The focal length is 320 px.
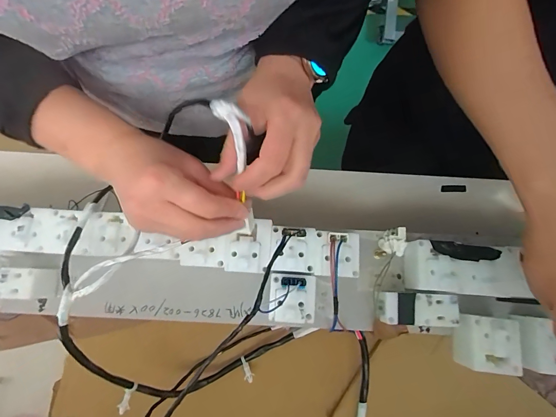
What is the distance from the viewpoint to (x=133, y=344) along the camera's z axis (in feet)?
1.29

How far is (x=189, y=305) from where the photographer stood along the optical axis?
35.2 cm

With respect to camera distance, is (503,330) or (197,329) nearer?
(503,330)

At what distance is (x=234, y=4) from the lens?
20.9 cm

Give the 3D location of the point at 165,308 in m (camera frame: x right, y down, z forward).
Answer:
(-0.123, 0.110, 0.350)

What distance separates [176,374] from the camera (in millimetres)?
388

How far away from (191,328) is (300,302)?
0.18 meters

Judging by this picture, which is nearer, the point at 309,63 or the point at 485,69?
the point at 485,69

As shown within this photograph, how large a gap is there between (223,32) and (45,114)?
16.3 centimetres

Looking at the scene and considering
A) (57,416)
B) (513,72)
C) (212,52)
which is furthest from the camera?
(57,416)

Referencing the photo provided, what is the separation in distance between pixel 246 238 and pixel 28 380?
1.255ft

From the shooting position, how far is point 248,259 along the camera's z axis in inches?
12.53

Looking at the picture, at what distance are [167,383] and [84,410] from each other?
10.5 centimetres

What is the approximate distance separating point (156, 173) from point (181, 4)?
0.364ft

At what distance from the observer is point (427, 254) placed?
324 mm

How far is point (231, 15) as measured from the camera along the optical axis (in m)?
0.22

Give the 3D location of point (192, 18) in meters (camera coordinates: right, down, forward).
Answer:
(-0.057, -0.127, 0.214)

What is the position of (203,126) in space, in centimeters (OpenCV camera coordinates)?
(-9.8, -10.8, 42.0)

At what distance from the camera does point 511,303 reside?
1.152ft

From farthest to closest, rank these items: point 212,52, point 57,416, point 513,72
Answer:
point 57,416
point 212,52
point 513,72

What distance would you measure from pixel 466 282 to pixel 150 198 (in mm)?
304

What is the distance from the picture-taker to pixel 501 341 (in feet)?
1.00

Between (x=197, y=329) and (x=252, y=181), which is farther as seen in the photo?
(x=197, y=329)
